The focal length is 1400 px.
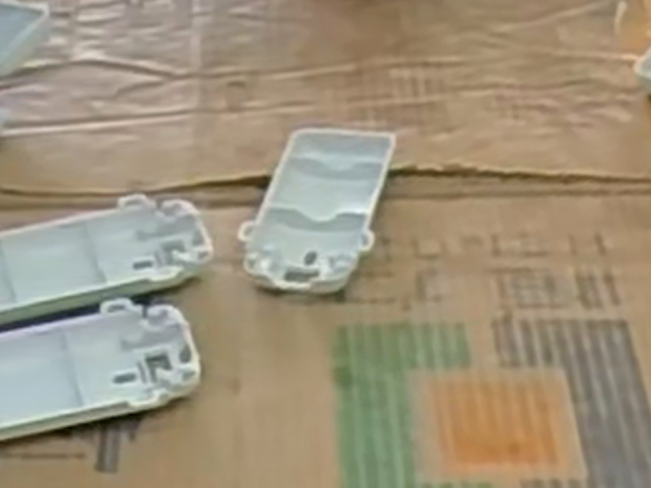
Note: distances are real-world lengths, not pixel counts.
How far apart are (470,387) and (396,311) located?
46mm

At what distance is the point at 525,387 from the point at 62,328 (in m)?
0.171

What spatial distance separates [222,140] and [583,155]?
0.157 m

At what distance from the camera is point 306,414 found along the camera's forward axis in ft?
1.638

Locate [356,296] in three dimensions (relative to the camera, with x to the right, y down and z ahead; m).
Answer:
(0.012, 0.020, 0.543)

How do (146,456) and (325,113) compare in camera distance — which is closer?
(146,456)

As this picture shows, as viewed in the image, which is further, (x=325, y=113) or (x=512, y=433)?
(x=325, y=113)

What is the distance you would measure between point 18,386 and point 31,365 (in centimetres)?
1.1

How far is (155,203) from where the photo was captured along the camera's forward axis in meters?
0.562

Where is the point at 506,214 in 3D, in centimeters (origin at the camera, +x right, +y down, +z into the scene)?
(7.4, -1.2, 57.9)

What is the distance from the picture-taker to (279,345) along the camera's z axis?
0.523 metres

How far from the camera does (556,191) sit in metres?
0.592

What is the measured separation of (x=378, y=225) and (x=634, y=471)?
15.0cm

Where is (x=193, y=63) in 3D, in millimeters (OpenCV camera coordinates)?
(-61, -83, 661)

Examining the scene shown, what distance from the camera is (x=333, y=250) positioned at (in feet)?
1.811

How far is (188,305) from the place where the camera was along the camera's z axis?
0.535 m

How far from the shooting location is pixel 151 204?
0.563 meters

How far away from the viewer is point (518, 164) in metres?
0.606

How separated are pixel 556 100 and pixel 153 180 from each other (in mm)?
186

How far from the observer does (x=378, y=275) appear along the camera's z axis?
1.809ft
